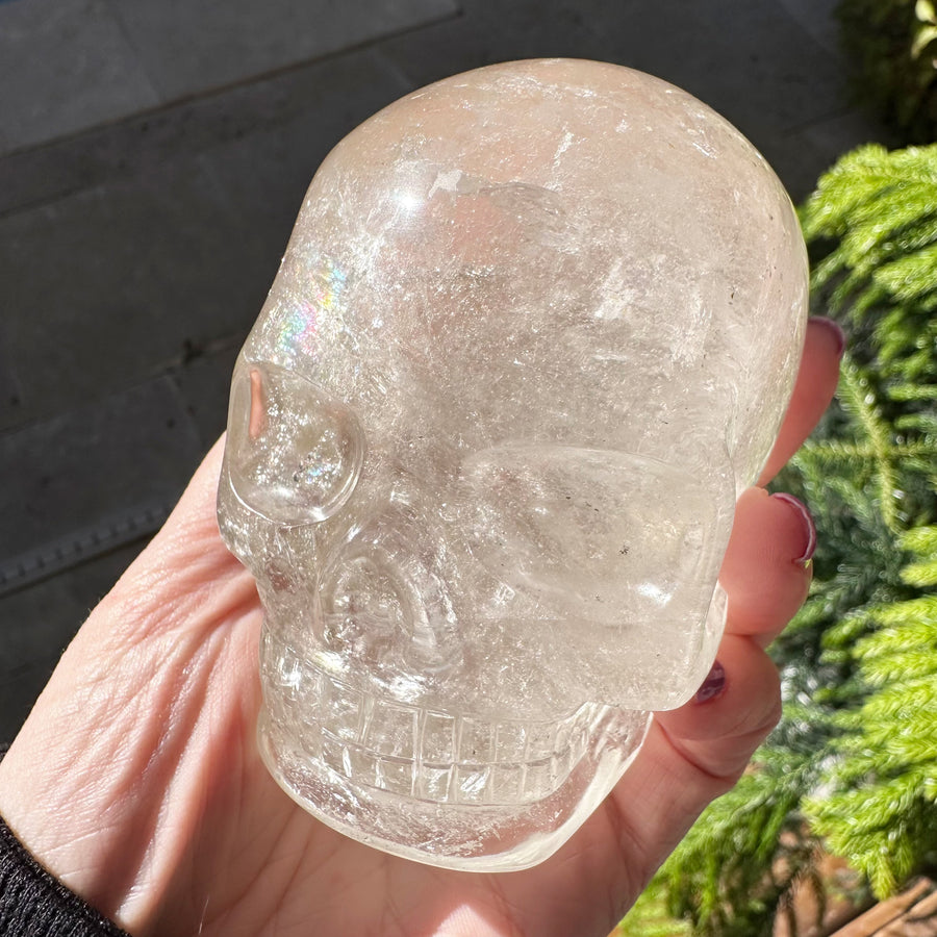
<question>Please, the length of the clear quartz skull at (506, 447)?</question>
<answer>Around 0.105 meters, longest side.</answer>
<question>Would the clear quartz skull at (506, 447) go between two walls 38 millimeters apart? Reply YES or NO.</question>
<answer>NO</answer>
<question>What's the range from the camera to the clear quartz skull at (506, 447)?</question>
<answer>Approximately 0.206 meters.</answer>
